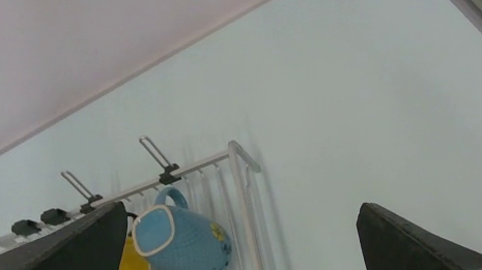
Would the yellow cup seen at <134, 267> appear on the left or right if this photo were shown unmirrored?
Left.
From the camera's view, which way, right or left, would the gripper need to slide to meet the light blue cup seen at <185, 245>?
Left.
